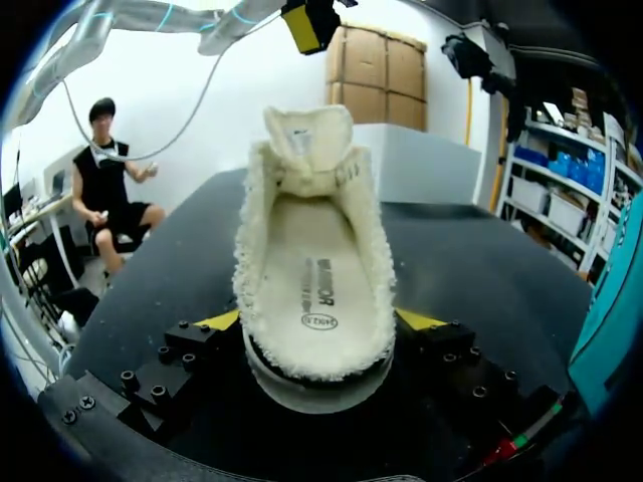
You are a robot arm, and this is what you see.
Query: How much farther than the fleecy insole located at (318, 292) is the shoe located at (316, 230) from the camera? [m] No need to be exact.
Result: Close to 0.03 m.
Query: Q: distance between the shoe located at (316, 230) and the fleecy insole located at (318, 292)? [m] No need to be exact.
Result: Somewhere around 0.04 m.
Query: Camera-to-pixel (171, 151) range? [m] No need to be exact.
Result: Roughly 1.23 m from the viewpoint.
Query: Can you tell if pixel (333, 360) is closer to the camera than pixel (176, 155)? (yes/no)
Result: yes
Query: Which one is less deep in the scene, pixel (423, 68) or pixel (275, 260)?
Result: Pixel (275, 260) is the nearer one.
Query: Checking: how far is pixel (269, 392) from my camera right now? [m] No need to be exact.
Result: About 0.07 m from the camera.
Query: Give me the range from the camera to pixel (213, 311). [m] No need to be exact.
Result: It's roughly 0.13 m from the lens.
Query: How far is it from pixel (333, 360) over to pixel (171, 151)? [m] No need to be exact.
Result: About 1.78 m.
